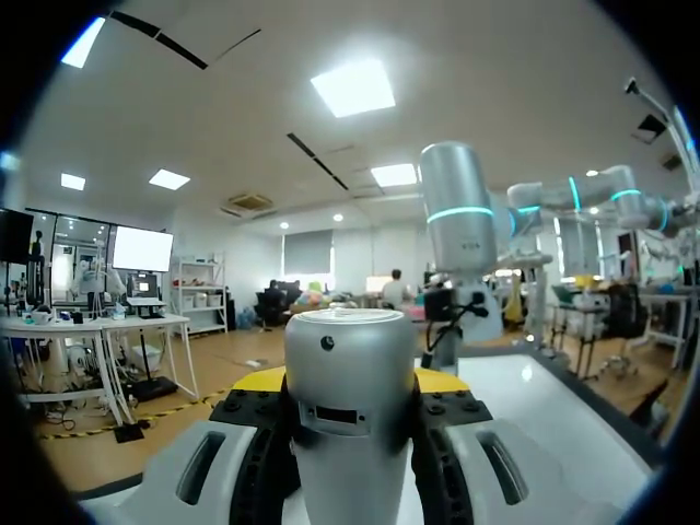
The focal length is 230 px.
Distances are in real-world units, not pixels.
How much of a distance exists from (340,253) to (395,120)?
358.3 cm

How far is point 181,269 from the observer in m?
3.333

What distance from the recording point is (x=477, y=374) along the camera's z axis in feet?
1.624

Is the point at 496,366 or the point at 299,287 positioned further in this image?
the point at 299,287

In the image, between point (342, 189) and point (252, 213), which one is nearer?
point (342, 189)

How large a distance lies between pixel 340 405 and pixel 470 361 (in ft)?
2.226

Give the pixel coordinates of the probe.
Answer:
[350,421]

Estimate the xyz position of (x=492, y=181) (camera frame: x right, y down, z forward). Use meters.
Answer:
(2.252, -1.466, 3.121)

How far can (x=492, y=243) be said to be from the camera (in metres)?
0.270

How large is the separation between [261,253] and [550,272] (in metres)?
6.897

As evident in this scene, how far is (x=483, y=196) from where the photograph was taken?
0.272 m

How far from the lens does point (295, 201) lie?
4200 mm

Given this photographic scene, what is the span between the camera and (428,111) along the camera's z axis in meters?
1.824

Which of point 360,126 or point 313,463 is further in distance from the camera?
point 360,126

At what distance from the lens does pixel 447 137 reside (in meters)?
2.226

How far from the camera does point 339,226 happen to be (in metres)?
5.359

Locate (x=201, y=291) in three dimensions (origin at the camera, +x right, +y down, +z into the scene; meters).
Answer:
(-3.180, 0.439, 4.036)

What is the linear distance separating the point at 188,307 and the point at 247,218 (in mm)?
2400
